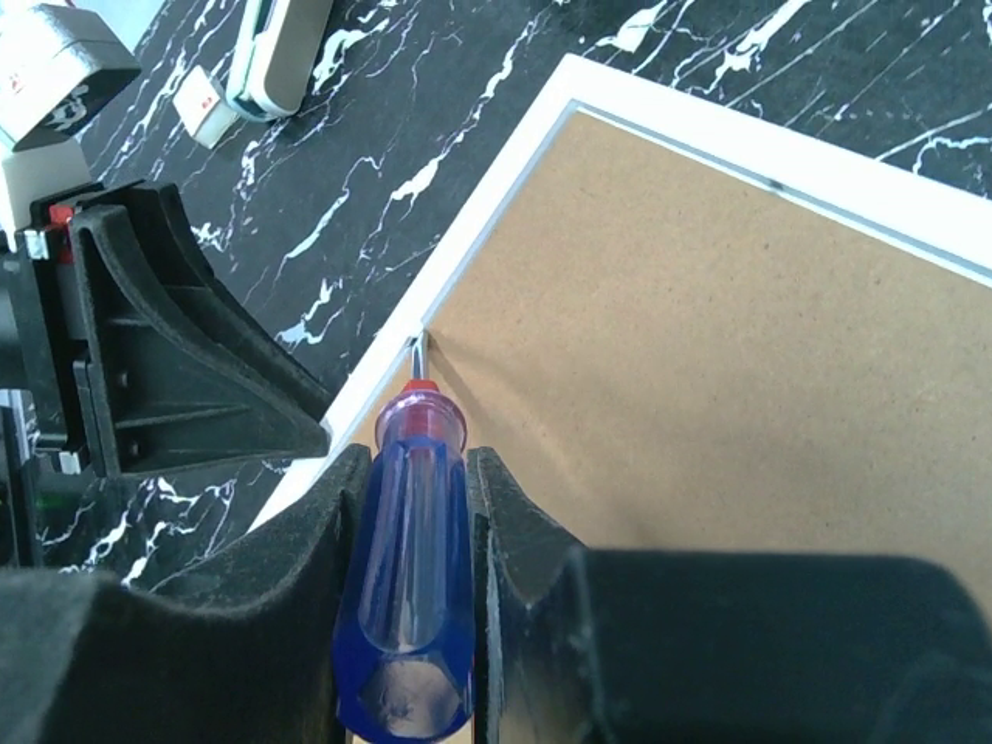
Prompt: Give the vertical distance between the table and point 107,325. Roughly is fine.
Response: It's 0.10 m up.

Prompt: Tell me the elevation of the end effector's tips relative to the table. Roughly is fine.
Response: The drop is 0.08 m.

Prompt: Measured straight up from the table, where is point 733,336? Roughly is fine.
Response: It's 0.00 m up.

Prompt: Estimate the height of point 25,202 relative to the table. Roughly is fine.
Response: Its height is 0.13 m.

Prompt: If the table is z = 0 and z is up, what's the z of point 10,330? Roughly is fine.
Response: It's 0.12 m up.

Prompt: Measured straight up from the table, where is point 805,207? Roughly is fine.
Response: Its height is 0.00 m.

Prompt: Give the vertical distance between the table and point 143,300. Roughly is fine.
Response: It's 0.09 m up.

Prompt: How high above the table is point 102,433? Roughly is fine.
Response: Its height is 0.08 m.

